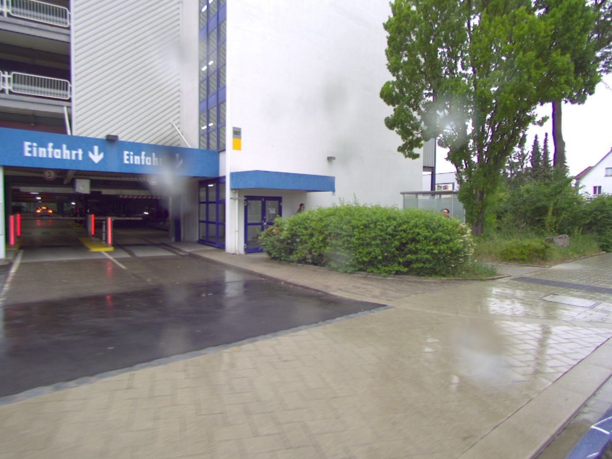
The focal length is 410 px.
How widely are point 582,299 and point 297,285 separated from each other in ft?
17.2

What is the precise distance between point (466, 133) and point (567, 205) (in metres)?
8.85

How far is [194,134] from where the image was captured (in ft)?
59.9

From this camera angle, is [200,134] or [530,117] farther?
[200,134]

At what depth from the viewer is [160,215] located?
32243 mm

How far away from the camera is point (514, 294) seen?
26.8 feet

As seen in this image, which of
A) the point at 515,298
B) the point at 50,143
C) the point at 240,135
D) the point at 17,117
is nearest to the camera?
the point at 515,298

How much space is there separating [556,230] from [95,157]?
21.0m

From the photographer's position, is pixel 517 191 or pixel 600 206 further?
pixel 517 191

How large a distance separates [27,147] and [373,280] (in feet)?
33.2

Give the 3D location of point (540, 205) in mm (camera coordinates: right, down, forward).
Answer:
(11528, -1181, 21531)

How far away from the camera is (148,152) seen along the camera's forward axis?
13.8 metres

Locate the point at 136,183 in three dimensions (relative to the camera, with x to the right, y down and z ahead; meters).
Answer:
(-8.00, -2.06, 18.90)

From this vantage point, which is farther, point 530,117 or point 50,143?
point 530,117

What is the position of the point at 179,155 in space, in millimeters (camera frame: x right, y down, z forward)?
(-4593, -2560, 14625)

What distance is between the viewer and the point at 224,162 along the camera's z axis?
15484mm

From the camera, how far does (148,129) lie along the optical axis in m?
18.9

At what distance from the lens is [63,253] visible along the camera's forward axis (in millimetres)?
13731

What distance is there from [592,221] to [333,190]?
1218cm

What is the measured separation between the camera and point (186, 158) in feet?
48.7

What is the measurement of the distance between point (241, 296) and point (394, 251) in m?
7.28

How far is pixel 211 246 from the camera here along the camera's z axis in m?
16.5

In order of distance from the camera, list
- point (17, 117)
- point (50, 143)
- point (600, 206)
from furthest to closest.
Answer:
point (600, 206) > point (17, 117) > point (50, 143)
